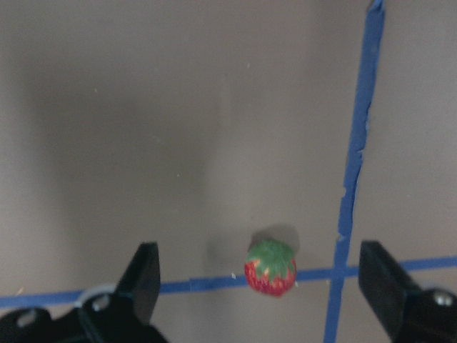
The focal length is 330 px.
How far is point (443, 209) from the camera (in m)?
0.213
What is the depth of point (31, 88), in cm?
16.1
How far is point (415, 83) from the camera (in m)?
0.175
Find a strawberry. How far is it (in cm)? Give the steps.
Location: (270, 267)
Endpoints: (264, 293), (278, 241)
Apparent span = sqrt((278 - 264)**2 + (293 - 241)**2) = 54 px
True span ~ 3.1 cm
Distance from the camera = focal length * true span / apparent span = 330 * 3.1 / 54 = 18.9 cm
